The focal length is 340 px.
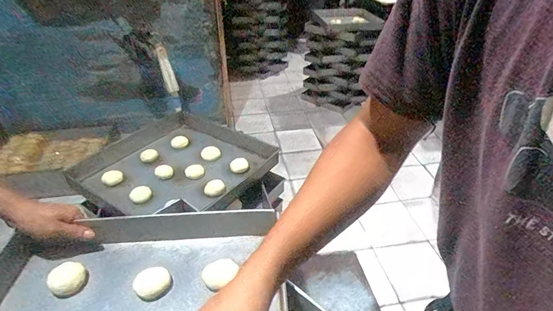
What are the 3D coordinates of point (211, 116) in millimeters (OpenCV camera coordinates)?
(-485, -293, 2534)

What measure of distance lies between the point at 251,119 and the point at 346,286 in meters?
1.920

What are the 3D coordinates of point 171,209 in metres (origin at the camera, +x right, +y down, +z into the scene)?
(-0.224, 0.115, 0.720)

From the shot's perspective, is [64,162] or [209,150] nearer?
[209,150]

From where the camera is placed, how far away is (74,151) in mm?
2391

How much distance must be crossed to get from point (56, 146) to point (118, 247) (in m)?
2.073

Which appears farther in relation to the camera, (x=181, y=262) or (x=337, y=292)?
(x=337, y=292)

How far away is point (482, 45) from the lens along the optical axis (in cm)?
23.9

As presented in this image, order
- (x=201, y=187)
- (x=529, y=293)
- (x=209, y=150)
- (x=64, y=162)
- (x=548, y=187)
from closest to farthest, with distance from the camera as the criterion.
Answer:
(x=548, y=187)
(x=529, y=293)
(x=201, y=187)
(x=209, y=150)
(x=64, y=162)

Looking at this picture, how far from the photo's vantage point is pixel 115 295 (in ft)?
1.823

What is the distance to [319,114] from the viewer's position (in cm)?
260.0

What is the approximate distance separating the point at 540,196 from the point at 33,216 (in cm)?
68.7

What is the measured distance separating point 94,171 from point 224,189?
0.437m

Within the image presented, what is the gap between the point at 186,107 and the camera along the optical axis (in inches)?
81.92

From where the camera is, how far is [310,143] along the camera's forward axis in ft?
7.831

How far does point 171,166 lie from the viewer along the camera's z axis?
106.5cm

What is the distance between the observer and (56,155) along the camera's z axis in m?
2.327

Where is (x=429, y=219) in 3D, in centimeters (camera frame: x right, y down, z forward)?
(80.6, 33.7, 178.6)

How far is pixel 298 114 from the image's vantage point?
261.8 cm

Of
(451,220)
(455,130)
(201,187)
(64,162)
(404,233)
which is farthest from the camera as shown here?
(64,162)

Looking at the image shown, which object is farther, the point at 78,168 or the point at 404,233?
the point at 404,233

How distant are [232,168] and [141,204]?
28.0cm

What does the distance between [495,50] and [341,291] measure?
1.882ft
